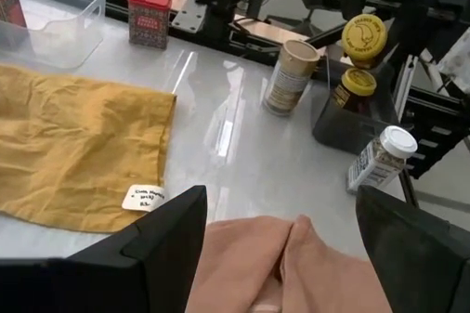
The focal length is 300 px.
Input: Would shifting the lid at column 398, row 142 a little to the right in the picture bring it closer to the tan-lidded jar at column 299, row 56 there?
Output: No
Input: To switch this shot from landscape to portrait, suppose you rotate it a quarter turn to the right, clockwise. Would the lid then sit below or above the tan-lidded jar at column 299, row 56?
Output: Below
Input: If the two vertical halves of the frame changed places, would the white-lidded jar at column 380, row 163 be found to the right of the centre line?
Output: No
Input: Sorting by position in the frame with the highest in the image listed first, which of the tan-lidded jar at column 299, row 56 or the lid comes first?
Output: The tan-lidded jar
